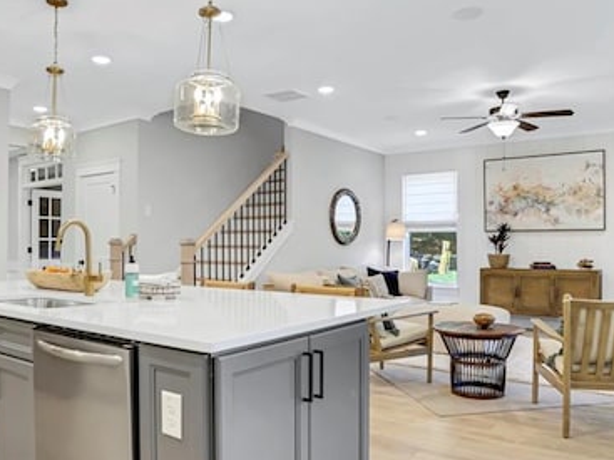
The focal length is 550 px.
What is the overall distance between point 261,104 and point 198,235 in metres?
2.20

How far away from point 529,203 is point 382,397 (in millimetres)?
5019

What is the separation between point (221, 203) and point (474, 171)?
3.89 metres

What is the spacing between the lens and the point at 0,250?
16.6 feet

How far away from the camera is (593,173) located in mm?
7808

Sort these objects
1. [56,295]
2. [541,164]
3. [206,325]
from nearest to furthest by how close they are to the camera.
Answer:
[206,325]
[56,295]
[541,164]

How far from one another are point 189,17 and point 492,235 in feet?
19.9

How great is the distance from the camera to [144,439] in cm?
175

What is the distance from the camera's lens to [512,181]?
27.4 ft

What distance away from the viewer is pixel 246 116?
8242 mm

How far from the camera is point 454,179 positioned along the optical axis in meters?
8.86

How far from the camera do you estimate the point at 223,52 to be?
180 inches

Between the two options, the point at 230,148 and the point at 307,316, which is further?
the point at 230,148

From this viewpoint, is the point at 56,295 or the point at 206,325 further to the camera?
the point at 56,295

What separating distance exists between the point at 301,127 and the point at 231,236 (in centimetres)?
170

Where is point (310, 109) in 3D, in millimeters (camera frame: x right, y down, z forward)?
(28, -1422, 6589)

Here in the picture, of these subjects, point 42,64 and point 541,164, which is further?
point 541,164

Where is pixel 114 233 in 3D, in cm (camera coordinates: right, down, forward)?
(-249, 5, 699)

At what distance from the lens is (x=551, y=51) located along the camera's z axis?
15.3ft

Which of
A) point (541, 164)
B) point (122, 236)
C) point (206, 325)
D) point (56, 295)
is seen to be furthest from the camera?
point (541, 164)

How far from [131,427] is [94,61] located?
151 inches

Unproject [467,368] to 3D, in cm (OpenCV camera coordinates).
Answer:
(126, 110, 442)

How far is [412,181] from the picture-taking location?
926 centimetres
